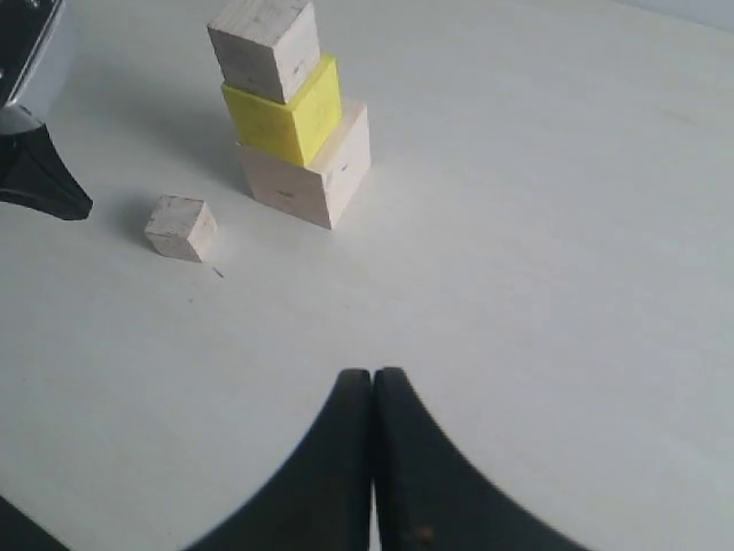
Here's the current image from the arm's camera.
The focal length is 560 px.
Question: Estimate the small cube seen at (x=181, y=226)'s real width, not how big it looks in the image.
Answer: 2in

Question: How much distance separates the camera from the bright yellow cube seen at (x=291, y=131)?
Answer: 16in

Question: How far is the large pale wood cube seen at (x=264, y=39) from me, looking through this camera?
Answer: 14in

